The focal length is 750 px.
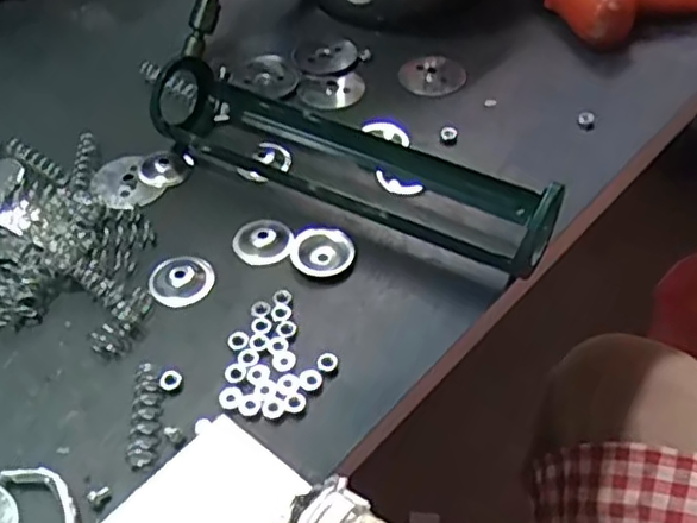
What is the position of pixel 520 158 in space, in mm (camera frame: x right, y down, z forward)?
(113, -68, 490)

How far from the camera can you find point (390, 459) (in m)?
0.919

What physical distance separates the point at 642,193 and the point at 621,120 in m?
0.907

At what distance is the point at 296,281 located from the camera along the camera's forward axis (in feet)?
1.314

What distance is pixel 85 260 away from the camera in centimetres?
40.1

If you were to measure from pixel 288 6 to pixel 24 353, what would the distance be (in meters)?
0.349

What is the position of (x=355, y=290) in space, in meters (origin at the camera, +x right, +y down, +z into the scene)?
(0.004, 0.016, 0.400)

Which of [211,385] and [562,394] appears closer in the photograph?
[211,385]

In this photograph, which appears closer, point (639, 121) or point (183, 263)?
point (183, 263)

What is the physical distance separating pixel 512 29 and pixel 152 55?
0.272m

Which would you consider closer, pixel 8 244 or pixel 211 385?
pixel 211 385

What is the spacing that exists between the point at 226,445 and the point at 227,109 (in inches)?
9.37

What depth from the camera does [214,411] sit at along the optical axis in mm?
347

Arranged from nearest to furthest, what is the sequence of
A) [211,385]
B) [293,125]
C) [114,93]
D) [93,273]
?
[211,385] < [93,273] < [293,125] < [114,93]

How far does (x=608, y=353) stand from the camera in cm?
57.5

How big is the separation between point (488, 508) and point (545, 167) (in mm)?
565

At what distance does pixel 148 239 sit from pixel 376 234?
13.0cm

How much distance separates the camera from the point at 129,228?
0.425 m

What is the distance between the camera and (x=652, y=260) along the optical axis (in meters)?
1.417

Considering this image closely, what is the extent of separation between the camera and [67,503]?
1.045 feet

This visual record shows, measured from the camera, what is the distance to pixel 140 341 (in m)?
0.378

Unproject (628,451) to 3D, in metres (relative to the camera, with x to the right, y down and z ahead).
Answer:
(0.187, 0.127, 0.497)

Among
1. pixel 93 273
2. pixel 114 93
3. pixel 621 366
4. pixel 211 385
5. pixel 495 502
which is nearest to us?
pixel 211 385
